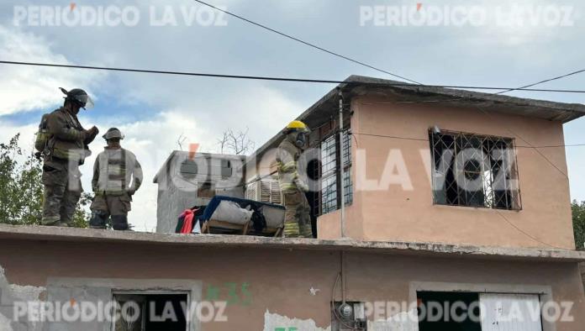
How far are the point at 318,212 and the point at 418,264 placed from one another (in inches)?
86.2

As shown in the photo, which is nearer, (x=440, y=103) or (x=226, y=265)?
(x=226, y=265)

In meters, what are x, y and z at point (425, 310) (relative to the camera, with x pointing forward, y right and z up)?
(10.57, 2.40, -2.61)

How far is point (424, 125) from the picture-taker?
9.21 m

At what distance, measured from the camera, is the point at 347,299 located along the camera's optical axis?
799 cm

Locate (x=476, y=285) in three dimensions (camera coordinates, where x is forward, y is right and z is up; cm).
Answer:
(888, 278, -181)

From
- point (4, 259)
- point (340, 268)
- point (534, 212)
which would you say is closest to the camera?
point (4, 259)

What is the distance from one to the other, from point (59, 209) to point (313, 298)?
3428 mm

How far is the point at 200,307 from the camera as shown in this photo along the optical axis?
7254 millimetres

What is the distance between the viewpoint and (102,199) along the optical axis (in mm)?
7523

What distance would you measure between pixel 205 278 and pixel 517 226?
16.8 feet

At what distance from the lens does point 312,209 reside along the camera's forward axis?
1047 centimetres

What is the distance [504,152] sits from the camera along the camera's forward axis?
32.1ft

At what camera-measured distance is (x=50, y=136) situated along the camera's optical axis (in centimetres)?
715

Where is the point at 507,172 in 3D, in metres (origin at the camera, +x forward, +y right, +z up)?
(9.68, 3.54, -0.12)

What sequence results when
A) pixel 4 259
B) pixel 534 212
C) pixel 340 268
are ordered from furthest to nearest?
pixel 534 212 > pixel 340 268 > pixel 4 259

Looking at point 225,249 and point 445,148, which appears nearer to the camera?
point 225,249

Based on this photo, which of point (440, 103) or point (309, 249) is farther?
point (440, 103)

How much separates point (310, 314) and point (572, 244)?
4895 mm

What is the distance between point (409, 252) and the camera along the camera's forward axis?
834 centimetres

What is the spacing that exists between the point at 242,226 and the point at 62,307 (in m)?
2.49

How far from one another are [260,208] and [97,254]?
235 centimetres

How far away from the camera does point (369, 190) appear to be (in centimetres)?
859
